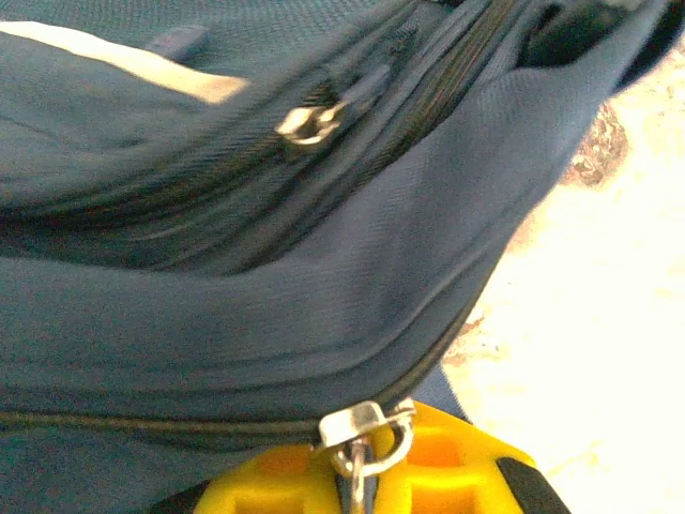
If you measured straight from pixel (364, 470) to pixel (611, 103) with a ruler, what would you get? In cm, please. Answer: Approximately 37.0 cm.
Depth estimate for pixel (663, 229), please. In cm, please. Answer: Approximately 27.0 cm.
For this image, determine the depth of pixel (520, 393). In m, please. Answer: Approximately 0.200 m.
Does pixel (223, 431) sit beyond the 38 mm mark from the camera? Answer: Yes.
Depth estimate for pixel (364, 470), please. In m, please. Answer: Approximately 0.061 m.
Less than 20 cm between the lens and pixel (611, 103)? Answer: No.
